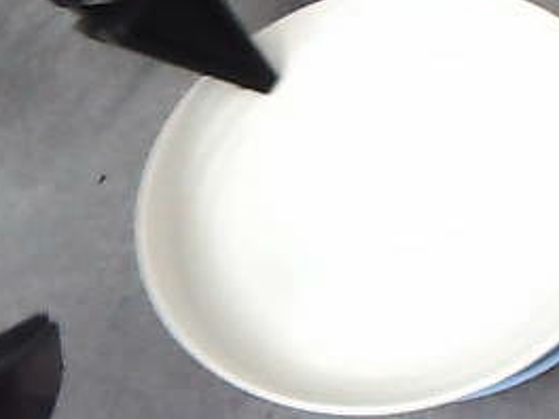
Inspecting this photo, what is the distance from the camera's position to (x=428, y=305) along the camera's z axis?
399mm

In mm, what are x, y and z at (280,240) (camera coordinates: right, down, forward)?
(1, 14, 432)

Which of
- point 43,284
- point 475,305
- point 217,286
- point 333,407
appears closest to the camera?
point 333,407

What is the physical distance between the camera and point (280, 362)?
1.313 feet

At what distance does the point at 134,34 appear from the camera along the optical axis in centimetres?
40.2

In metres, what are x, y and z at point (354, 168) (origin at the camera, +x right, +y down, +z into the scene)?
(0.034, -0.019, 0.435)

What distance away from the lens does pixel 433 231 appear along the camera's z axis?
412 millimetres

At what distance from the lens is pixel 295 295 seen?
16.53 inches

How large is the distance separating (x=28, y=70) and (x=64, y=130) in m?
0.055

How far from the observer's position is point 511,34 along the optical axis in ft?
1.343

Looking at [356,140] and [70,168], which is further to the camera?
[70,168]

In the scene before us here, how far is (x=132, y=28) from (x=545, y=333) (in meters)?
0.205

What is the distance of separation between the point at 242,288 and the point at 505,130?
134 millimetres

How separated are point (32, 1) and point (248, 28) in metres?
0.152

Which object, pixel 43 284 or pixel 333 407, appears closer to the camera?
pixel 333 407

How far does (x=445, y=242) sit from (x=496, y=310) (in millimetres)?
39

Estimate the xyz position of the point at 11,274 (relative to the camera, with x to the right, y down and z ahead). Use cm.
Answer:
(-13.3, 3.1, 51.2)

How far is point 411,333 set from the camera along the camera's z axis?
0.397m

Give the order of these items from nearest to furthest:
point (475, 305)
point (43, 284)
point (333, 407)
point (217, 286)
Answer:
point (333, 407) < point (475, 305) < point (217, 286) < point (43, 284)

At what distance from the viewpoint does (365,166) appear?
1.425ft

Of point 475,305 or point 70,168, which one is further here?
point 70,168

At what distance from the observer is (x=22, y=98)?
22.20 inches

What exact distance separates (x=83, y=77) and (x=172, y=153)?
134 mm
